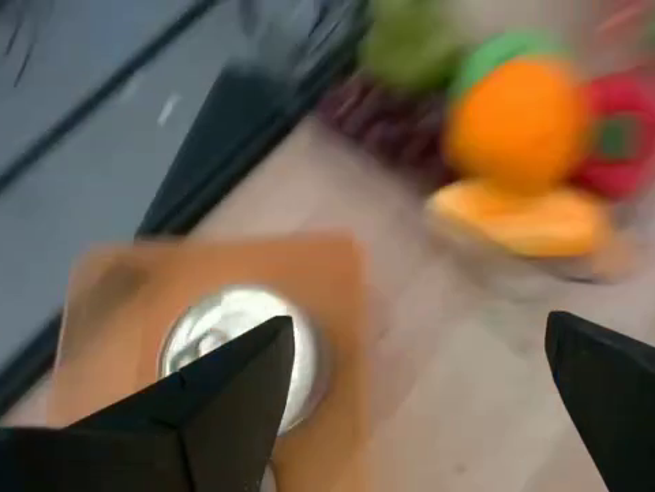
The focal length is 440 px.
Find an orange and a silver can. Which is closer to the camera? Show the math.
Orange: at (517, 122), depth ≈ 22.7 cm
Silver can: at (242, 306), depth ≈ 27.2 cm
Depths: 22.7 < 27.2
Closer: orange
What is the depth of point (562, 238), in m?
0.261
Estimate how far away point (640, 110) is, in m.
0.248
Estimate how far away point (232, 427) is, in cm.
7.3
